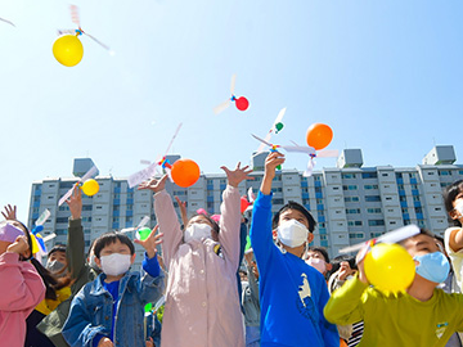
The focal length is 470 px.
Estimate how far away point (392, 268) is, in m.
2.49
